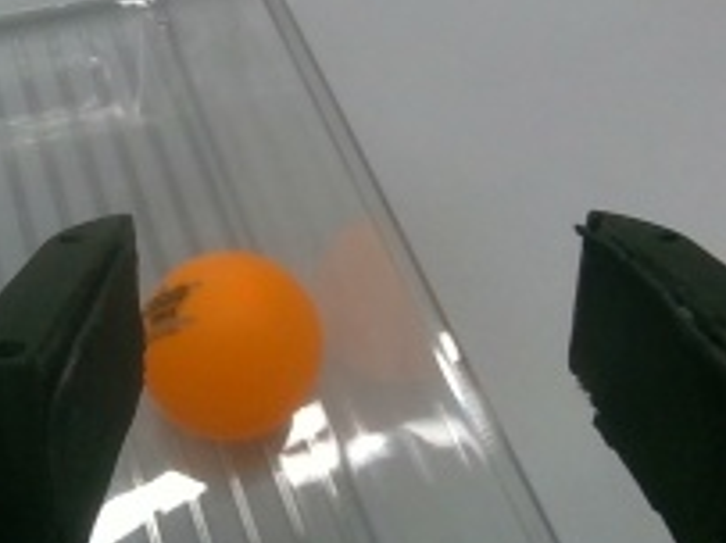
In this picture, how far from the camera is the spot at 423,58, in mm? 254
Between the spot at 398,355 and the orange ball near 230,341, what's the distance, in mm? 60
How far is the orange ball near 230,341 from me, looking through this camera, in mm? 157
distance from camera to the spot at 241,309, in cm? 15.8
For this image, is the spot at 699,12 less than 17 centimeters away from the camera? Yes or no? no
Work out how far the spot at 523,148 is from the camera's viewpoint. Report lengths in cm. 24.5
